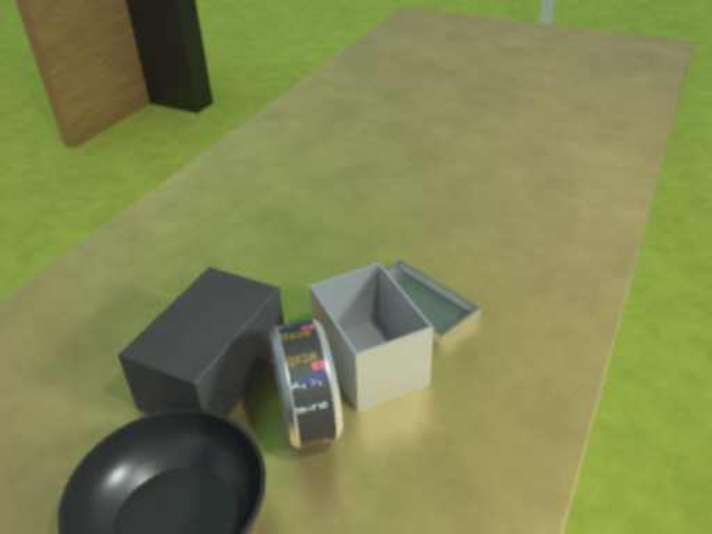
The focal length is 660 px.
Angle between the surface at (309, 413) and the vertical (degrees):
19
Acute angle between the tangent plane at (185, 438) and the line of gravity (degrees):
35
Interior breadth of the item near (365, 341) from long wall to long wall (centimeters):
5.8
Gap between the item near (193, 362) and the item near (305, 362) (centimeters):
1.9
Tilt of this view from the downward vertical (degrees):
52
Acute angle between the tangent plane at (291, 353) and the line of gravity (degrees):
76
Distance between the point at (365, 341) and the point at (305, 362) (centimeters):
13.2
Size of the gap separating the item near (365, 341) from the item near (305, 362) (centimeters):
1.2
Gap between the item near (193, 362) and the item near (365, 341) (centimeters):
2.3
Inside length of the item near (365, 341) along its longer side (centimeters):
8.2
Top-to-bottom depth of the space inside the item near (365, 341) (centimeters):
5.9
